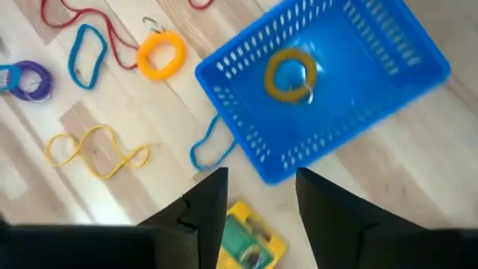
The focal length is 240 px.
### What sign is the purple coil at (39, 96)'s horizontal offset from centre if rightward counts as positive, negative or positive?
negative

### From which side should air be blown at the purple coil at (39, 96) to move it away from the photo's middle, right or left?
right

### Ignoring the half of the frame that the part of the slotted blue bin at (382, 63) is missing from, which half remains to look at, left or right?
right

### Looking at this photo's reflection in a mirror, which side of the picture is the slotted blue bin at (382, 63) on, right or left?
left

